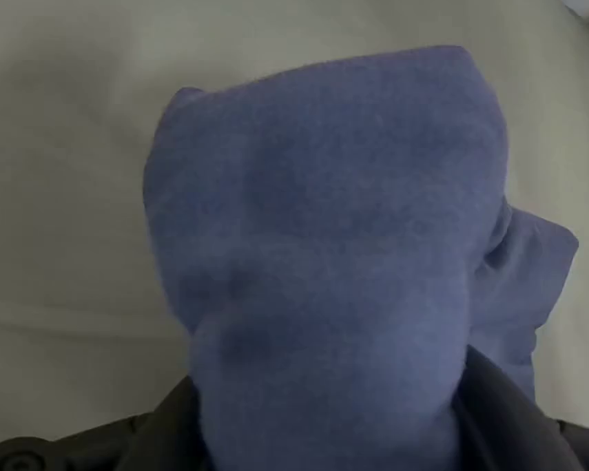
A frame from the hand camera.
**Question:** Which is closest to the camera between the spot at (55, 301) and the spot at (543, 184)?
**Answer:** The spot at (55, 301)

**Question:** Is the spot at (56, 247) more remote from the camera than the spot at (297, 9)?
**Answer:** No

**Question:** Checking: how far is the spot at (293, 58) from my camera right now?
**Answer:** ~19.1 cm

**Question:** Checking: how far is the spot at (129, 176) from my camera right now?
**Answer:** ~14.3 cm

